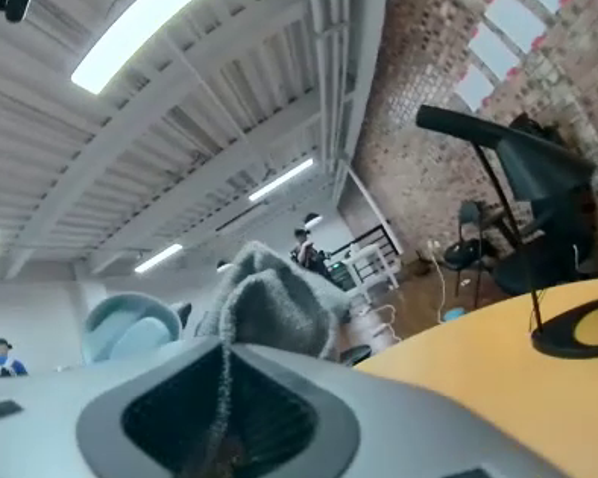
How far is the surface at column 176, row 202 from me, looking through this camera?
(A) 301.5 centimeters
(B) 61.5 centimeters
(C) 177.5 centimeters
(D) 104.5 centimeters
(A) 301.5 centimeters
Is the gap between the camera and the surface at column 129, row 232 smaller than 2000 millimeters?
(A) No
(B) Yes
(A) No
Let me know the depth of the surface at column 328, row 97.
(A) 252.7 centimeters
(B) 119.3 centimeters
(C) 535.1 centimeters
(A) 252.7 centimeters
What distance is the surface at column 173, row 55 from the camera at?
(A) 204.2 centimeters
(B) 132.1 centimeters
(B) 132.1 centimeters
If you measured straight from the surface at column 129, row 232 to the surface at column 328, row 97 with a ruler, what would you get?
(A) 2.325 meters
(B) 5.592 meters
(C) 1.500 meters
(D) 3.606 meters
(D) 3.606 meters
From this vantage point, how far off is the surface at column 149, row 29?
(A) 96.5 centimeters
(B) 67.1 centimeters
(B) 67.1 centimeters
